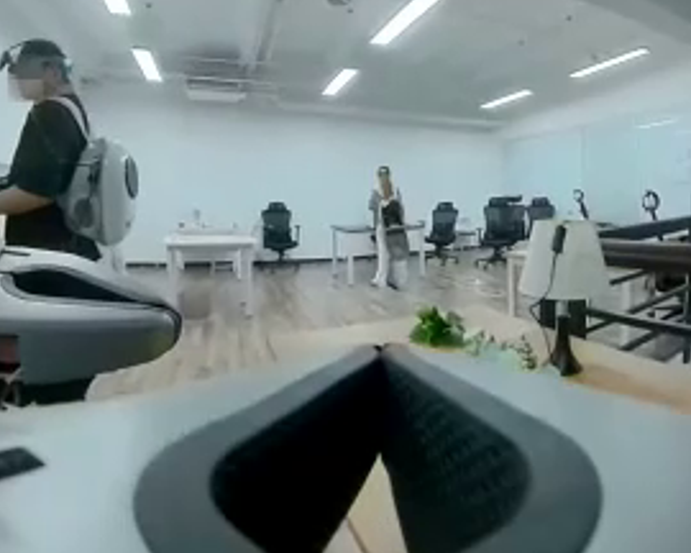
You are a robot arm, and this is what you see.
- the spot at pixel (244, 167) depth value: 5.75 m
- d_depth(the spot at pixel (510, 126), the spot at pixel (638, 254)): 4.72 m
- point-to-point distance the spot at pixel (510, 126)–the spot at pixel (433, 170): 1.52 m
